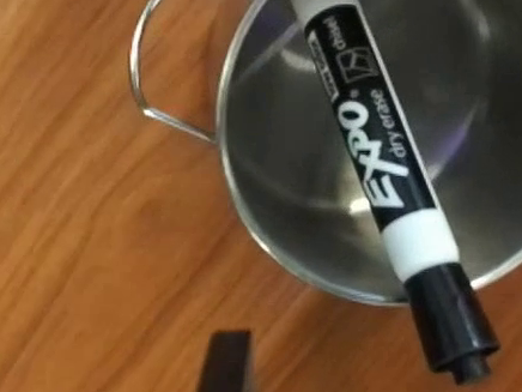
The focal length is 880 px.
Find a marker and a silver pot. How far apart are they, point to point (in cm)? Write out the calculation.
Marker: pixel (456, 335), depth: about 21.4 cm
Silver pot: pixel (478, 19), depth: about 26.3 cm
Offset across the image: about 9.1 cm
Depth offset = 26.3 - 21.4 = 4.9 cm
Straight-line distance = sqrt(offset across the image^2 + depth offset^2) = sqrt(9.1^2 + 4.9^2) = 10.3 cm
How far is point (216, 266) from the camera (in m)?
0.287
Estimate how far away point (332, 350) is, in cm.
30.8
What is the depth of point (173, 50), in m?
0.262
